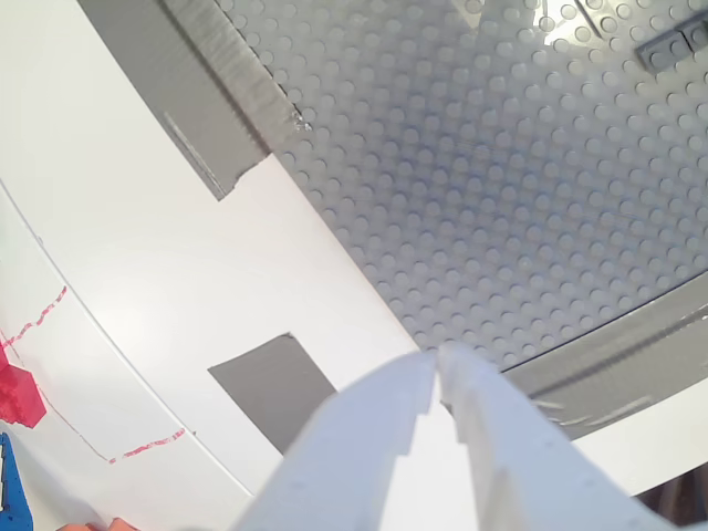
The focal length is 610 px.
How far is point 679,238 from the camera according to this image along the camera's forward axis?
0.185m

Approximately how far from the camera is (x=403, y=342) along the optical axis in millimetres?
228

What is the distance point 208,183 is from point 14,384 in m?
0.201

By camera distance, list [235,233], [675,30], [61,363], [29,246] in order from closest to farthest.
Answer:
[675,30] < [235,233] < [29,246] < [61,363]

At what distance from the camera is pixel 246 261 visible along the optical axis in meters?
0.226

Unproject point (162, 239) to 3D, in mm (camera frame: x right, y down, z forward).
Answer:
(-91, -1, 230)

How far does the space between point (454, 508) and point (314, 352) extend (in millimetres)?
108

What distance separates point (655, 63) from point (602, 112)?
26mm

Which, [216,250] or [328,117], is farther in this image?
[216,250]

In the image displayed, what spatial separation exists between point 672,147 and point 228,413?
0.719ft

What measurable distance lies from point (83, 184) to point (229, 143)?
0.078m

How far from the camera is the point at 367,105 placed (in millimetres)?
188

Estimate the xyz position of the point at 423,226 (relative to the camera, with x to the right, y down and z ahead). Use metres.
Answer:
(0.012, -0.005, 0.203)

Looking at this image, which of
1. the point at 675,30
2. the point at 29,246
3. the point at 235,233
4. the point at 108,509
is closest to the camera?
the point at 675,30

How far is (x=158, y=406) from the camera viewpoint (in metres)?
0.274

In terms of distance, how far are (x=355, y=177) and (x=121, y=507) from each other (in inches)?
11.75

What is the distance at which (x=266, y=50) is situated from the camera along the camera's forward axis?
18.7 cm

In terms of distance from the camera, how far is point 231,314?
239mm

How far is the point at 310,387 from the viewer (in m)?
0.247

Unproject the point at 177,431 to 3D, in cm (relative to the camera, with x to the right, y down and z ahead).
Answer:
(-10.8, 9.7, 27.9)

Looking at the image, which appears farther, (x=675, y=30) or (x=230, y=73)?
(x=230, y=73)

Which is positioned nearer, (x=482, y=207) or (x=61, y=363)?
(x=482, y=207)

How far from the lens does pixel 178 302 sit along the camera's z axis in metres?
0.242
